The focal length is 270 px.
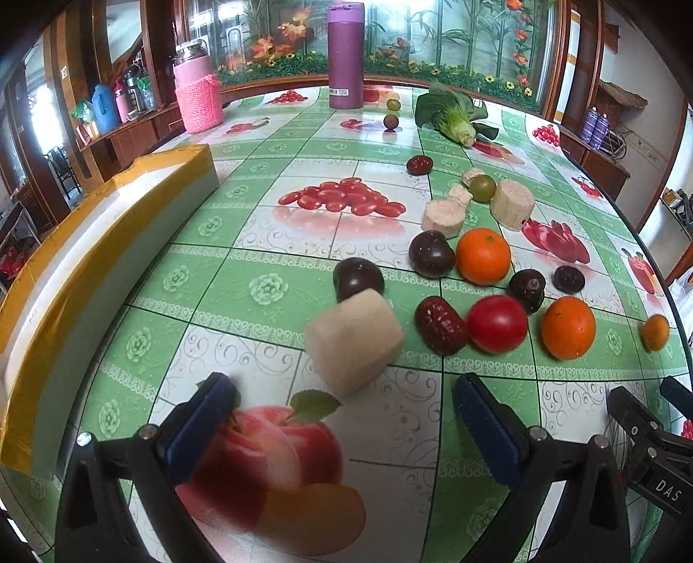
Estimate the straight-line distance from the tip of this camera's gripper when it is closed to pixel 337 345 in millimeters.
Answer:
42

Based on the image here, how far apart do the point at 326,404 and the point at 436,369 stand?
0.173 ft

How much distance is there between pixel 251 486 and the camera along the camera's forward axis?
3.27 inches

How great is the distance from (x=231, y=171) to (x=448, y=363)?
0.846 feet

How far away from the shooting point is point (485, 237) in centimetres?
13.1

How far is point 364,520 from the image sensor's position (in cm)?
7.6

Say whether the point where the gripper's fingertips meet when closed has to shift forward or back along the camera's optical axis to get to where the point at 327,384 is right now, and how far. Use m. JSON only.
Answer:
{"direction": "back", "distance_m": 0.021}

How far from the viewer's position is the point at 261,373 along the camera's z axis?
114 mm

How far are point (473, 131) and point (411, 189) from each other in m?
0.185

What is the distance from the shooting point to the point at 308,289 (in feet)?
0.470

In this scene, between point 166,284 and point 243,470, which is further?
point 166,284

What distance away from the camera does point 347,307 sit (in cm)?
10.2

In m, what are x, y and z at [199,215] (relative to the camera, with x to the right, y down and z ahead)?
(-0.117, -0.068, 0.188)

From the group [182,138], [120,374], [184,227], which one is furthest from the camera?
[182,138]

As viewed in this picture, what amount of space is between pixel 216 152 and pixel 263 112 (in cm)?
20.0

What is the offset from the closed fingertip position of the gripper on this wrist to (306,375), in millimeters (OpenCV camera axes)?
(-16, 0, -17)

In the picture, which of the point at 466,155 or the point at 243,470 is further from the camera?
the point at 466,155

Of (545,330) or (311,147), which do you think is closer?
(545,330)

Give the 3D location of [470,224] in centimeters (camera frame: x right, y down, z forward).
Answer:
(9.6, -5.6, 17.9)

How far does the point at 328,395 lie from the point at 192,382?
2.60 inches

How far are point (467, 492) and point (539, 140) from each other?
0.608m

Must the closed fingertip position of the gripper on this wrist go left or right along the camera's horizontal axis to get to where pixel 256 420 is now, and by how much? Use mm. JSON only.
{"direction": "left", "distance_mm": 36}

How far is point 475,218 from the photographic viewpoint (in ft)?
0.607

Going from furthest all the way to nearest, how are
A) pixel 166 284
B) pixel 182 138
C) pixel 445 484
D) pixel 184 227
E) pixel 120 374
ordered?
pixel 182 138, pixel 184 227, pixel 166 284, pixel 120 374, pixel 445 484

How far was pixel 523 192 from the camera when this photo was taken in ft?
0.551

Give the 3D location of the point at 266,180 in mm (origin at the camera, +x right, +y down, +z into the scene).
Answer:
(-68, -106, 215)

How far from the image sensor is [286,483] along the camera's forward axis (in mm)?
85
